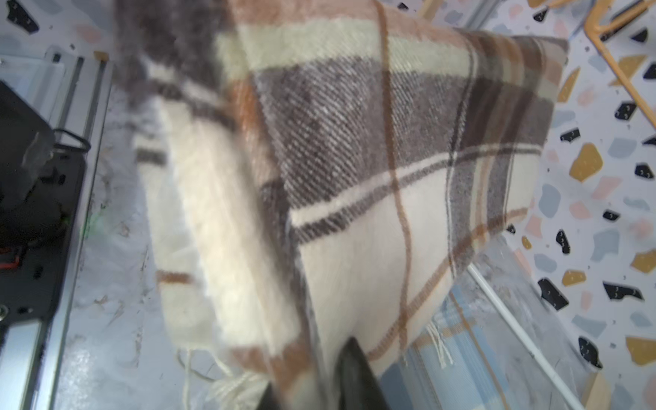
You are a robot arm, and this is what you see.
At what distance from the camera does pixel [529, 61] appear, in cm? 17.2 centimeters
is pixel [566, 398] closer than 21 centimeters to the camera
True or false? false
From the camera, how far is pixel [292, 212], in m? 0.069 meters
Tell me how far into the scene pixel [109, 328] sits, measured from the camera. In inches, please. 10.0 inches
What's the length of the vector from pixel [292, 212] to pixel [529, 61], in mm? 199 millimeters
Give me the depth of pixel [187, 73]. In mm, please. 61 millimeters
